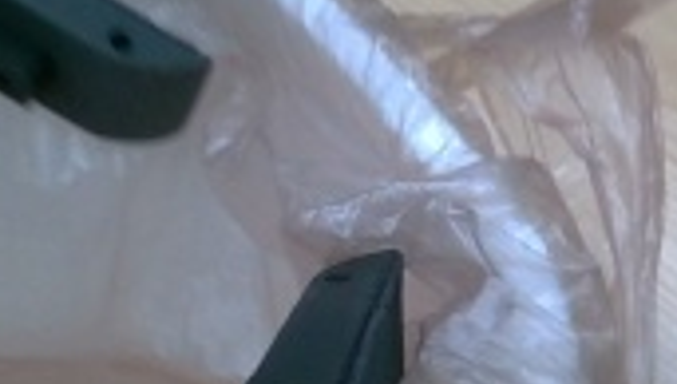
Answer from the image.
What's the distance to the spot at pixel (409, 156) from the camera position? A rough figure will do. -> 10 centimeters
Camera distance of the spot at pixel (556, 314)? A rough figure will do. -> 9 centimeters
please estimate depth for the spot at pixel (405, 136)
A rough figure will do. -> 10 centimeters
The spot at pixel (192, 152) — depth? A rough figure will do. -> 15 centimeters
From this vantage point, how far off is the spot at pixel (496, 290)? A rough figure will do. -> 9 centimeters
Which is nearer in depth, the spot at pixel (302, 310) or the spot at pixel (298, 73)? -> the spot at pixel (302, 310)
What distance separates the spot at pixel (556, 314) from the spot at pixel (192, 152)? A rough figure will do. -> 8 centimeters
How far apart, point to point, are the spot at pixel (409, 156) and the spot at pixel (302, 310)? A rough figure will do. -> 2 centimeters
